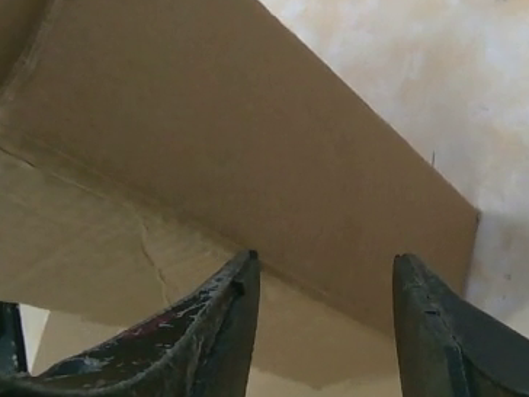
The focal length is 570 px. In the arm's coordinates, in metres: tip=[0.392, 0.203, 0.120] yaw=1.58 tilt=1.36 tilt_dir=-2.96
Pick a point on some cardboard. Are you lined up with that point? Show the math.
Cardboard: pixel (167, 131)
Where the gripper would land if lowered straight down: (488, 334)
Offset right in the image ~ -0.007 m
Offset up in the image ~ 0.023 m
Image right, in the arm's axes = (cos(yaw), sin(yaw)) = (cos(1.58), sin(1.58)) = (-0.009, 1.000)
Image up, in the arm's axes = (-sin(yaw), cos(yaw)) = (-1.000, -0.009)
Move = offset right * image right + offset up * image up = -0.007 * (-0.009, 1.000) + 0.023 * (-1.000, -0.009) = (-0.023, -0.007) m
New position = tip + move = (0.392, 0.203) + (-0.023, -0.007) = (0.369, 0.196) m
Distance to move = sqrt((-0.023)**2 + (-0.007)**2) = 0.024 m
Lined up (within 0.02 m)? 0.024 >= 0.02, so no
